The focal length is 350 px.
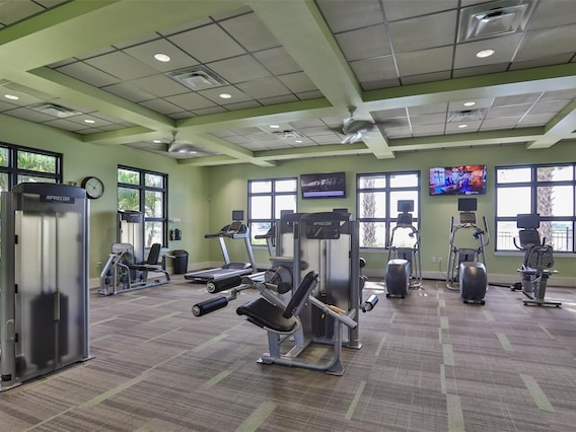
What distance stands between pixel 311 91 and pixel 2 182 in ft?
17.9

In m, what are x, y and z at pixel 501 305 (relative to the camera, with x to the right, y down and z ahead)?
(3.44, 1.45, 5.59)

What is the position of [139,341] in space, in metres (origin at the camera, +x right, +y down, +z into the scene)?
(-1.66, 1.40, 3.87)

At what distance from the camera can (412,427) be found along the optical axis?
223 cm

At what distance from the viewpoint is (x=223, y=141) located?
25.0 feet

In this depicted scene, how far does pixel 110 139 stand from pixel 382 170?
6.29 meters

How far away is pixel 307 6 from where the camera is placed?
2.76m

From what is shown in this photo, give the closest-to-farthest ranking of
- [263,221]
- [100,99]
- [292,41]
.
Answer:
1. [292,41]
2. [100,99]
3. [263,221]

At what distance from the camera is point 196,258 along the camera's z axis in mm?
10219

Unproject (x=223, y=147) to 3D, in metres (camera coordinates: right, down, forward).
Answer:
(-1.43, -1.52, 7.68)

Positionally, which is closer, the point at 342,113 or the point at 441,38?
the point at 441,38

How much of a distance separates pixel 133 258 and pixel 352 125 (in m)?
5.33

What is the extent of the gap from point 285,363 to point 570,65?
4601 millimetres

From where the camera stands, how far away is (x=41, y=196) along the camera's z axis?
2.93 metres

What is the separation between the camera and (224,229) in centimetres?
802

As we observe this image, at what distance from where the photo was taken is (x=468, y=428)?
7.27ft

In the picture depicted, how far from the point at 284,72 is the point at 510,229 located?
6.65m

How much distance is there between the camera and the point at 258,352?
3.55 meters

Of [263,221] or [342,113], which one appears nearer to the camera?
[342,113]

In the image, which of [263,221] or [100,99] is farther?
[263,221]

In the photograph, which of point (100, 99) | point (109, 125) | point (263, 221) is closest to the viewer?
point (100, 99)

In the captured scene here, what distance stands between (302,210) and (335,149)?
6.91 ft

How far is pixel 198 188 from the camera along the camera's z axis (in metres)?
10.4
